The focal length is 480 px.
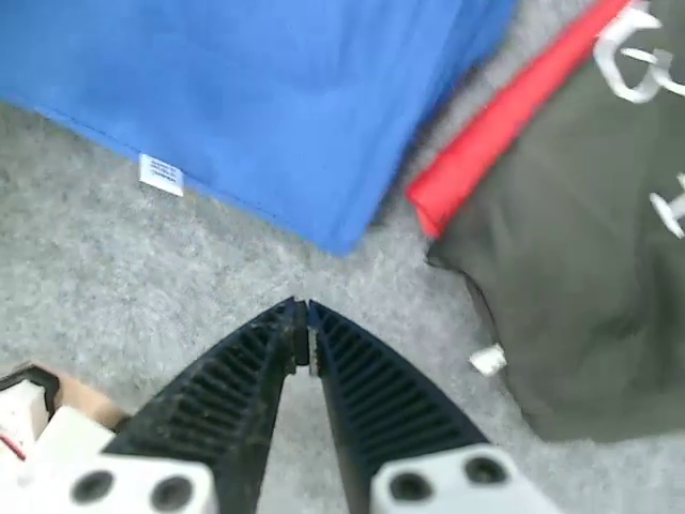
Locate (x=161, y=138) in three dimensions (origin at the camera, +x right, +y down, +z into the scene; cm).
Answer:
(-7.1, -4.5, 19.7)

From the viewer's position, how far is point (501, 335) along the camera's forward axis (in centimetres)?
19.3

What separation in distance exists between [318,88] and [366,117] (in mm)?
22

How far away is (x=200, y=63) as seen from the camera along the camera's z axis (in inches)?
7.43

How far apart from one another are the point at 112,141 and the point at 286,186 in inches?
2.81

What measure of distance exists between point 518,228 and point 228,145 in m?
0.12

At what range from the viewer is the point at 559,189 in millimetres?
177

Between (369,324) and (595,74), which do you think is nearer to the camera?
(595,74)

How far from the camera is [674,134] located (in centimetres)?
19.3

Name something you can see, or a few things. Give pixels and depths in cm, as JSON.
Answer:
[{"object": "dark shirt", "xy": [578, 268], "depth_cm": 17.8}, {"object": "blue shirt", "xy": [268, 95], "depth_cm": 19.4}, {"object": "white label", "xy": [162, 172], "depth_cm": 20.2}, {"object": "red shirt", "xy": [503, 129], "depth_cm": 19.1}]

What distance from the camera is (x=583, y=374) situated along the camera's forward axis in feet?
0.72

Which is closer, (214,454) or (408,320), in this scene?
(214,454)

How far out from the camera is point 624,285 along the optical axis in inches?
7.60

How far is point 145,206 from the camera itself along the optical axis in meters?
0.21

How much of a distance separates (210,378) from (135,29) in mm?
145

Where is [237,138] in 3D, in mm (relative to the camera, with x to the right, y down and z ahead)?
(-41, -45, 199)

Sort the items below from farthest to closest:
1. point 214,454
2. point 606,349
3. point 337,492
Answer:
point 337,492
point 606,349
point 214,454

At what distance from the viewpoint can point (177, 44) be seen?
0.610 feet
